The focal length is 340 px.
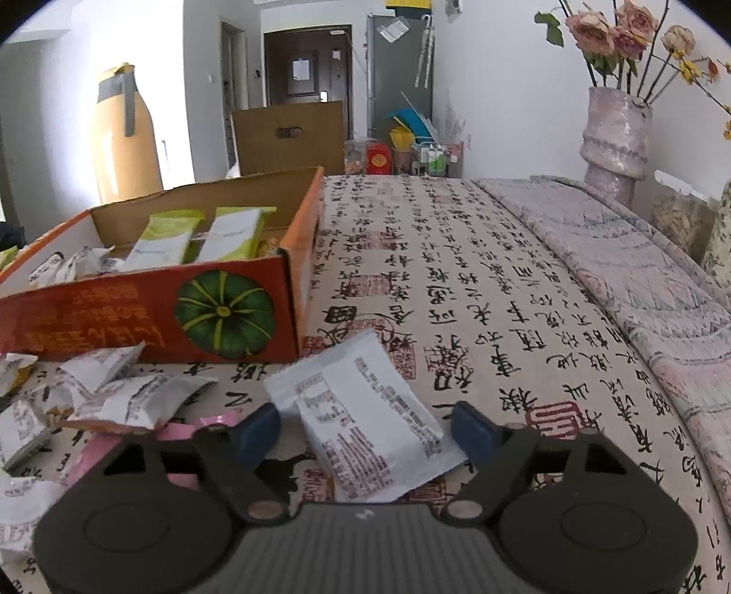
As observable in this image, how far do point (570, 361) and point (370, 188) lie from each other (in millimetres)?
432

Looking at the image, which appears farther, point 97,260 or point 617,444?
point 97,260

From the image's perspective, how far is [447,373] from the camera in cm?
18.9

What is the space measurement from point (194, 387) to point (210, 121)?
3.322m

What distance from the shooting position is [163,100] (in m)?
1.906

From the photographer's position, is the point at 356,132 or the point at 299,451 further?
the point at 356,132

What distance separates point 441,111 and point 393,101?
55.8 cm

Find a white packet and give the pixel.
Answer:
(361, 411)

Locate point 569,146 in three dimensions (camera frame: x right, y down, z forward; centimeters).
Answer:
(56.7, -51.6, 72.9)

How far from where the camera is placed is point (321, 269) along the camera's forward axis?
0.291 m

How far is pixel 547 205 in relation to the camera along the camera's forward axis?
44.2 centimetres

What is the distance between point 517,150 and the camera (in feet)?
3.481

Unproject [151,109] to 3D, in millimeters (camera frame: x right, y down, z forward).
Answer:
(-1774, -1817, 1932)

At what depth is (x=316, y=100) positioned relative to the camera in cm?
382.2

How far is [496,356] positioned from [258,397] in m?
0.142

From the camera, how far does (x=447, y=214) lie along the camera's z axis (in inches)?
16.36

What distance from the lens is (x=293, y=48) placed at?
3306mm

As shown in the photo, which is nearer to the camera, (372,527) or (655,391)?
(372,527)
